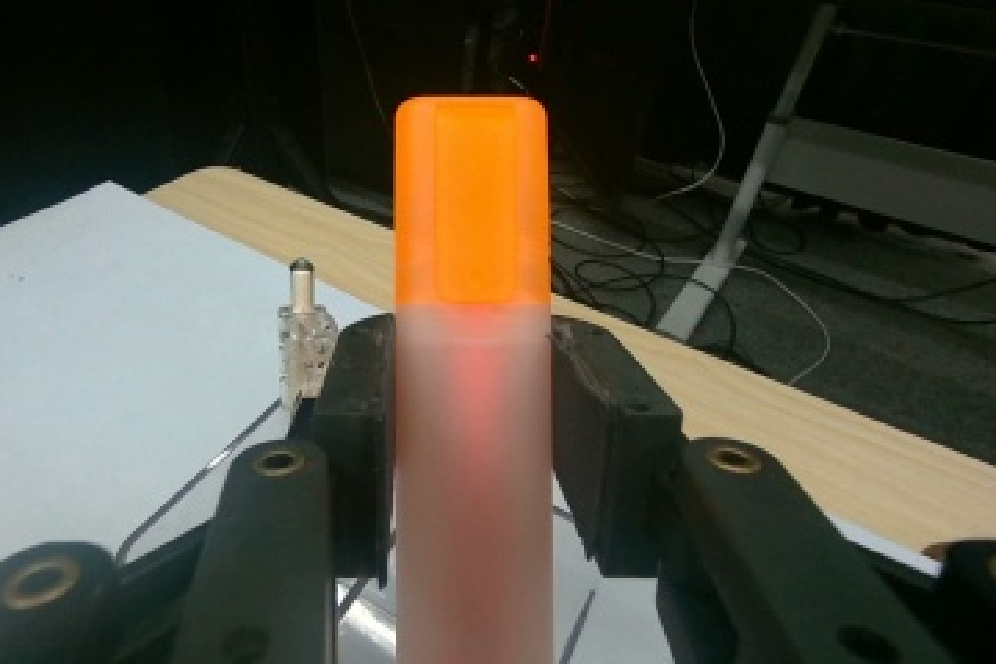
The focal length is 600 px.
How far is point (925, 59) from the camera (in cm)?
132.4
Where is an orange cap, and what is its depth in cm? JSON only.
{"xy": [471, 139], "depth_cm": 8.6}
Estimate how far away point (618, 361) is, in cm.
8.6
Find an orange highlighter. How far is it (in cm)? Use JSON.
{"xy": [474, 615], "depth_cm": 8.5}
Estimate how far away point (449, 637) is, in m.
0.086
